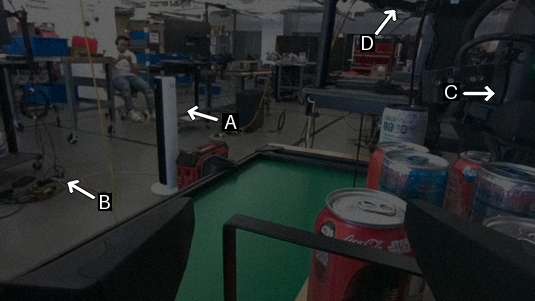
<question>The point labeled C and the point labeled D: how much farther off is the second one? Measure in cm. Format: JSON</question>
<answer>{"answer_cm": 92}</answer>
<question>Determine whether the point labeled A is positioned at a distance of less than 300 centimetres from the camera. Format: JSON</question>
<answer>{"answer": false}</answer>
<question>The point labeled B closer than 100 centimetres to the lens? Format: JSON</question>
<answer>{"answer": false}</answer>
